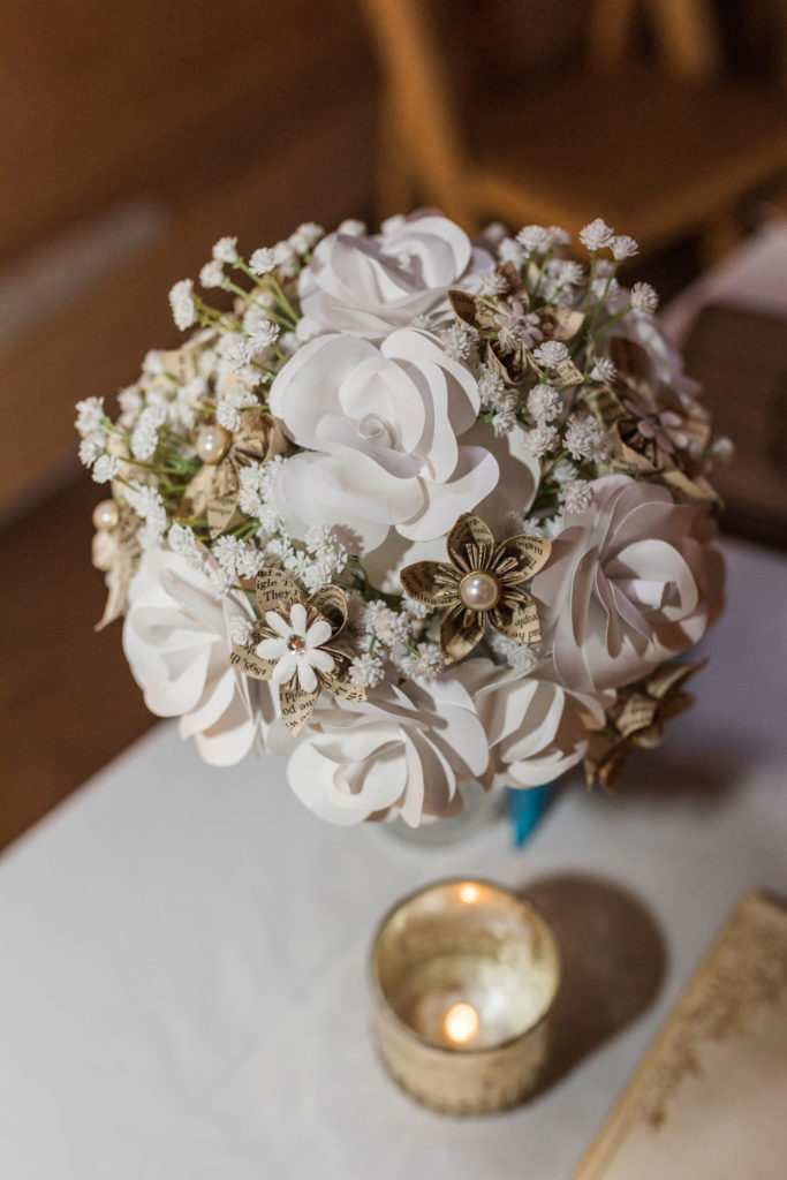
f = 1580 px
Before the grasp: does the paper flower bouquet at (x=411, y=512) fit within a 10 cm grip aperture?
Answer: no
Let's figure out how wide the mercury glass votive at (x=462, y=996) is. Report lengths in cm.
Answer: Approximately 7.5 cm.
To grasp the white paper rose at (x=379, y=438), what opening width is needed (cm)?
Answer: Around 7.9 cm across.
